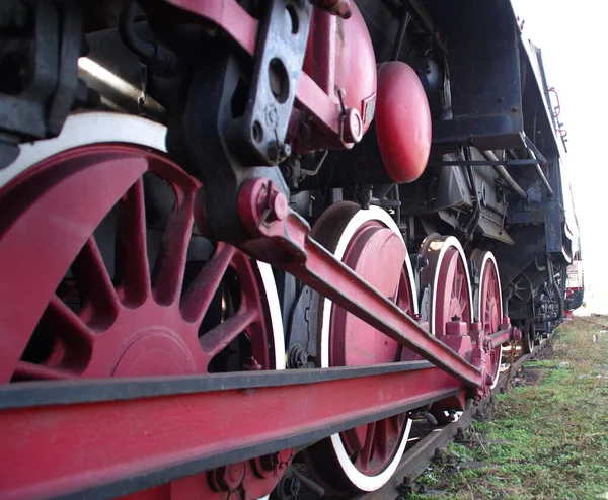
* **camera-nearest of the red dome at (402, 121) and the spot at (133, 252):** the spot at (133, 252)
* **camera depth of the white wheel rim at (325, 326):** 4.37 metres
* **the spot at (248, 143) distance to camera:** 2.79 metres
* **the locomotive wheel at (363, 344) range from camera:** 4.66 metres
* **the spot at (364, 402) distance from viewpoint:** 4.06 metres
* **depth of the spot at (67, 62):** 2.70 metres
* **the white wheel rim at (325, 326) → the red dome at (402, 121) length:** 1.08 metres
